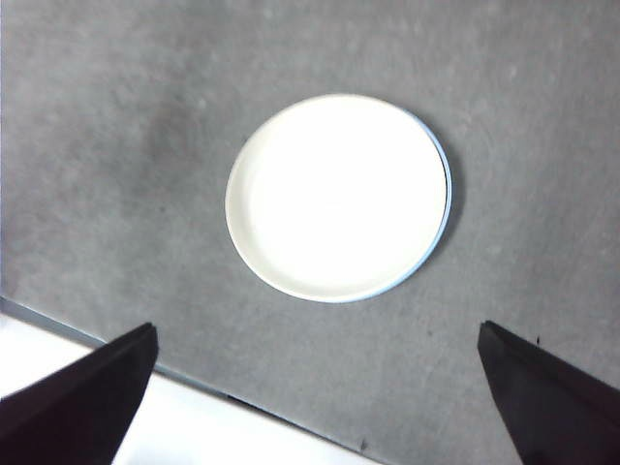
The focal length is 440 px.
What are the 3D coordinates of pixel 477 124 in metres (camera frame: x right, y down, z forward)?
(0.148, -0.100, 0.409)

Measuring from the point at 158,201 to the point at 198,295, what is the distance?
0.403ft

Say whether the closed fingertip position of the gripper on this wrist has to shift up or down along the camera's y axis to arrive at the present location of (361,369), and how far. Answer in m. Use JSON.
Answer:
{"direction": "down", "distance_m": 0.090}

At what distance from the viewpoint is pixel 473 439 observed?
0.339 m

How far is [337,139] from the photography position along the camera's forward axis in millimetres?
437

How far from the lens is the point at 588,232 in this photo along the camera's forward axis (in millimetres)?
355

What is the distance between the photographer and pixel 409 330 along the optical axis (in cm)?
37.6

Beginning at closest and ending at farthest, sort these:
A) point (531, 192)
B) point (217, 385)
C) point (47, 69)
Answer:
point (531, 192), point (217, 385), point (47, 69)

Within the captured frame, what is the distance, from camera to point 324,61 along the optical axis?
0.478 m

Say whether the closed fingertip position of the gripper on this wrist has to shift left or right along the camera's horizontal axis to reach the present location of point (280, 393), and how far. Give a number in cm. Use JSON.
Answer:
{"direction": "left", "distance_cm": 3.5}

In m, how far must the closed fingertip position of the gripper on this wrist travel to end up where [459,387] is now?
0.273

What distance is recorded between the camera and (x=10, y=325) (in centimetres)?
50.5

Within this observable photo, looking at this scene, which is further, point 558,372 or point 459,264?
point 459,264

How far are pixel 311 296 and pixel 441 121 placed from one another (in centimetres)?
20.8

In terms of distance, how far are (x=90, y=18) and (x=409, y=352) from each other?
2.023 ft

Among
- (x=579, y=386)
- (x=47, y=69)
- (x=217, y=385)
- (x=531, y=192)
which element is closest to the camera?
(x=579, y=386)

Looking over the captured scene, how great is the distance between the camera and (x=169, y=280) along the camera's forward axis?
1.509 ft

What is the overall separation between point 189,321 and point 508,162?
338mm

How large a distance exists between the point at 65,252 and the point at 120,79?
229 mm

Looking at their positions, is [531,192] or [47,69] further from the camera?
[47,69]

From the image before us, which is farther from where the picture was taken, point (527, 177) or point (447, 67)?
point (447, 67)

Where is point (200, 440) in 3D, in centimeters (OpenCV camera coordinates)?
(-10.8, 19.2, 40.3)

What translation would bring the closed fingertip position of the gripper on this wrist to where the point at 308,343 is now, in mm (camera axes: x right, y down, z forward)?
(-9, 73, 276)

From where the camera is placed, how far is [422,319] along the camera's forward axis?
1.232 ft

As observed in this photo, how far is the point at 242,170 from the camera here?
1.474 feet

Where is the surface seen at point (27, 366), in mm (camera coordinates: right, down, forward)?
(-320, 150, 483)

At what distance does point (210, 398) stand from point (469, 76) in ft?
1.295
